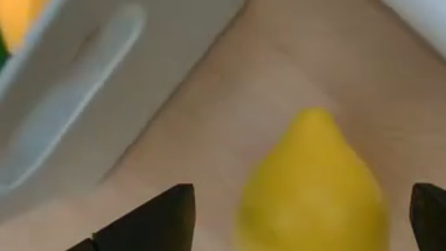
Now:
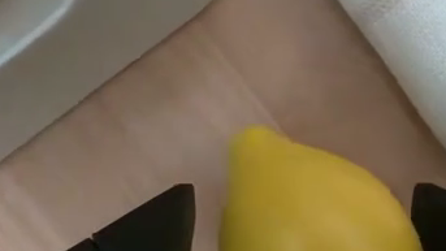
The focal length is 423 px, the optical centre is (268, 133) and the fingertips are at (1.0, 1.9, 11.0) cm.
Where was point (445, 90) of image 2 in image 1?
out of view
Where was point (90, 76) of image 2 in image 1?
[171, 79]
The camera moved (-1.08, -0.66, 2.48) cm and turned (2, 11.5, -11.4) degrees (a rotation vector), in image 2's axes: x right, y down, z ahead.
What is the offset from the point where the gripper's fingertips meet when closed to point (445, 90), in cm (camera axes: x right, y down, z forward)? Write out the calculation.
Match in image 1: out of view, so can't triangulate
Depth ≈ 10.1 cm
Right of the camera = (x - centre x) · depth / focal length = (445 - 268) · 10.1 / 423 = 4.2 cm
Down from the camera = (y - centre y) · depth / focal length = (90 - 133) · 10.1 / 423 = -1.0 cm
Offset = (right, down, depth) - fingertips = (4.2, -1.0, 10.1) - (1.0, 1.9, 11.0) = (3.2, -2.9, -0.9) cm
Between the fingers? no
